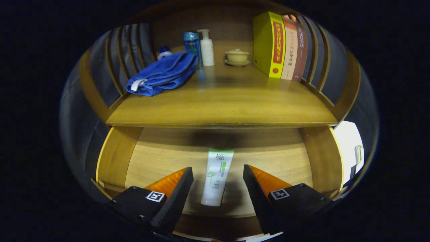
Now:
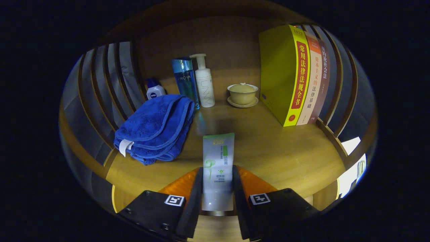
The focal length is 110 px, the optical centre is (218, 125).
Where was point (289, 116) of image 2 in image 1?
[272, 69]
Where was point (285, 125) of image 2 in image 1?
[270, 75]
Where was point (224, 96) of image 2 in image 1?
[222, 59]
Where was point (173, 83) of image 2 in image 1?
[181, 50]
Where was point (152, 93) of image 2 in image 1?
[162, 56]
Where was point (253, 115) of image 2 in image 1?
[244, 70]
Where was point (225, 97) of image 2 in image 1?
[223, 59]
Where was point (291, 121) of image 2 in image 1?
[275, 73]
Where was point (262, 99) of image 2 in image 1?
[254, 63]
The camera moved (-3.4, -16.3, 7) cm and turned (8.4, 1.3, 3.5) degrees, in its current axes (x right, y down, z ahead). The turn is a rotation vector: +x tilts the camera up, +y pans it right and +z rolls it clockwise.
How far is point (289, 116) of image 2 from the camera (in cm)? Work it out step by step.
Same point in image 1: (272, 69)
Lens distortion: too large to triangulate
Estimated depth ≈ 26.8 cm
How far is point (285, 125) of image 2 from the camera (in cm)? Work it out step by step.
Same point in image 1: (270, 75)
Lens distortion: too large to triangulate
Estimated depth ≈ 28.9 cm
